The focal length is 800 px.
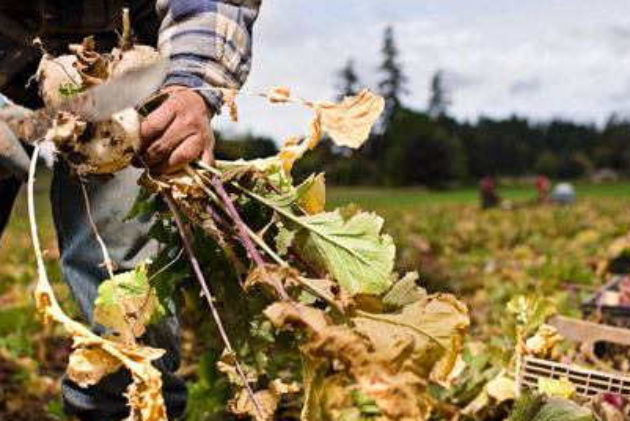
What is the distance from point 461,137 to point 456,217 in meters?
48.3

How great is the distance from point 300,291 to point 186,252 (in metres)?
0.29

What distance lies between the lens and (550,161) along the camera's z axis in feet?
236

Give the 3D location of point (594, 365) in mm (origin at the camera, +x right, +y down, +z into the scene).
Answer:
(891, 493, 2583)

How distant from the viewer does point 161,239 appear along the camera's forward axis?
1.74 meters

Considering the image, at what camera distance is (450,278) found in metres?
5.88

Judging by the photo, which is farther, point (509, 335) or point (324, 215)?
point (509, 335)

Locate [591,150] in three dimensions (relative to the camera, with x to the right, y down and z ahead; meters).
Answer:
(26.62, -5.83, 77.64)

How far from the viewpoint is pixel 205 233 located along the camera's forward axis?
1.69 meters

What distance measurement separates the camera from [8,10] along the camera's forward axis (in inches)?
88.7

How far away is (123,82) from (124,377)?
3.57 ft

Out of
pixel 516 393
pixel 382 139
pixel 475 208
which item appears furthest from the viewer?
pixel 382 139

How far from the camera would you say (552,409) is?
1.74 m

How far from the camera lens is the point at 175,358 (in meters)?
2.26

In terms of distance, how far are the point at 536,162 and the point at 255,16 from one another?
7261cm

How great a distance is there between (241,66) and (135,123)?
0.58 m

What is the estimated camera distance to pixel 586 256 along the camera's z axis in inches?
258

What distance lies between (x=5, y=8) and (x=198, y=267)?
112cm

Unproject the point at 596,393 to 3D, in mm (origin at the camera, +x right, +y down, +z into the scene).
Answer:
(728, 474, 2100)

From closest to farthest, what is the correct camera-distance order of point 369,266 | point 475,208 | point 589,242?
point 369,266, point 589,242, point 475,208

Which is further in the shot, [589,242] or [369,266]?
[589,242]

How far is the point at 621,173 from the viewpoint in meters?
74.2

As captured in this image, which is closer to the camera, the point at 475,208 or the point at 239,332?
the point at 239,332
